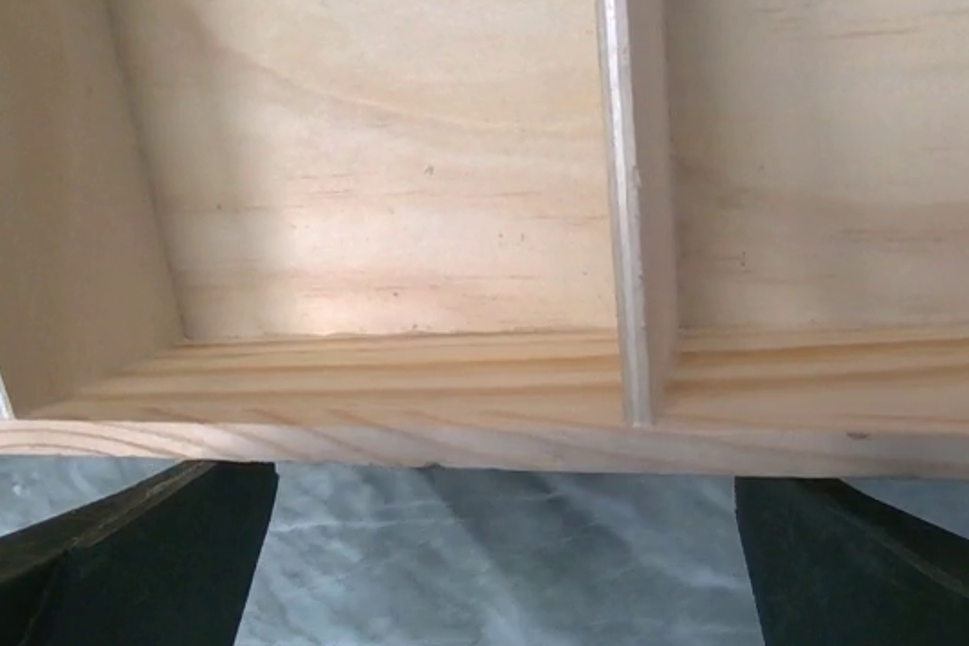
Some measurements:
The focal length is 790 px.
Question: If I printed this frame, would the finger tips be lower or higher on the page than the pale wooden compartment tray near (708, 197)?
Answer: In the frame, the finger tips appear lower than the pale wooden compartment tray near (708, 197).

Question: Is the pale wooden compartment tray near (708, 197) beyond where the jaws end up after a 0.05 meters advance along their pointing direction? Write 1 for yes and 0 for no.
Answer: 0

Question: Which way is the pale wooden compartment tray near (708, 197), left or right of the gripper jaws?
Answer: That's right.

